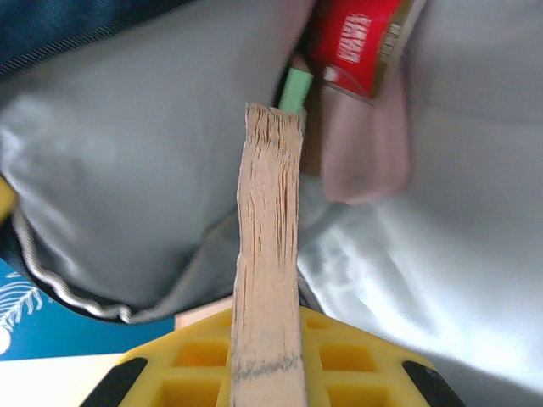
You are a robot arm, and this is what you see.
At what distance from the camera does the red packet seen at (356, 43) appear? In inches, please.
approx. 10.6 inches
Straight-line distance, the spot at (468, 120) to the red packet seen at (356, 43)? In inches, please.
approx. 4.2 inches
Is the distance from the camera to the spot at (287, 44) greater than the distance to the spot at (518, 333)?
yes
